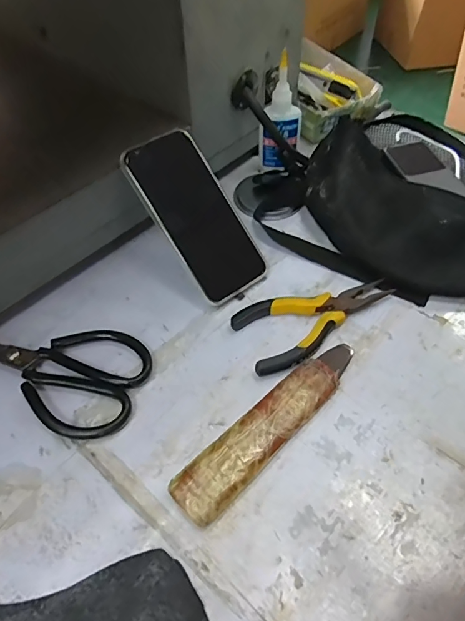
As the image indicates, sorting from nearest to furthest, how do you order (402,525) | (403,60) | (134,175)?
(402,525) < (134,175) < (403,60)

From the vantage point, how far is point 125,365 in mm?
395

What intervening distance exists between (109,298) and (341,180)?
265 mm

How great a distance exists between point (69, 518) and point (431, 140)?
56.4 cm

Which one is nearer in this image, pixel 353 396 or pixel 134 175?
pixel 353 396

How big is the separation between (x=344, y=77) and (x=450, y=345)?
16.21 inches

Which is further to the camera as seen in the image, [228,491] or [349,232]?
[349,232]

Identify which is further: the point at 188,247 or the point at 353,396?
the point at 188,247

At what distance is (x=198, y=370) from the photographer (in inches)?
15.48

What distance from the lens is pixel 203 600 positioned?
285mm

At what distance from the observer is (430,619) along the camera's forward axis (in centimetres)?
27.4

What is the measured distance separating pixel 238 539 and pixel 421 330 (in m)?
0.25

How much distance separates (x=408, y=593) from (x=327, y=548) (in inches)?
2.27

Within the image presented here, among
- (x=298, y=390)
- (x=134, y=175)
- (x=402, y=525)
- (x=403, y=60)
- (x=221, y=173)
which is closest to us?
(x=402, y=525)

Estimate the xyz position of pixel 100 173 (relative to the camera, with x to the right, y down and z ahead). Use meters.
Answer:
(-0.121, -0.126, 0.418)

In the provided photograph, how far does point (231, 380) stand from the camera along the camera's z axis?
0.39 m

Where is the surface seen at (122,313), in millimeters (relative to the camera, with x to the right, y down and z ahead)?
(-106, 3, 431)

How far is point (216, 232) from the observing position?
43.6cm

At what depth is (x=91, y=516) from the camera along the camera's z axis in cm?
32.0

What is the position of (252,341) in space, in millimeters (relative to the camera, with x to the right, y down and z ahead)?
(19, 29, 407)

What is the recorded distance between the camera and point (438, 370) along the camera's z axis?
38.7cm

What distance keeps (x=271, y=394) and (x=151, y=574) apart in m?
0.15

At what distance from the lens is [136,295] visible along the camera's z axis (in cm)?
44.3
